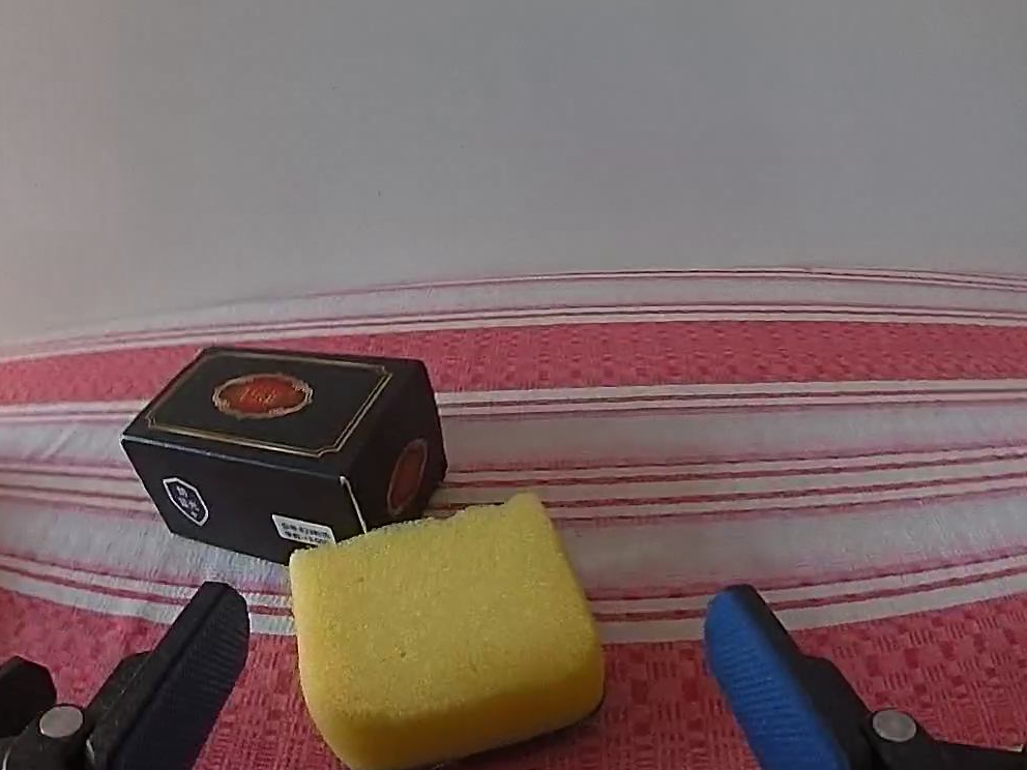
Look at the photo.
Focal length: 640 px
**Question:** Can I get the width of the black box at (286,451)?
**Answer:** about 70 mm

**Question:** Report the point-to-point distance between the yellow sponge at (446,638) and the bench at (881,529).
**Answer:** about 151 mm

**Question:** Which has the larger distance to the camera, the yellow sponge at (446,638) or the black box at (286,451)?
**Answer:** the black box

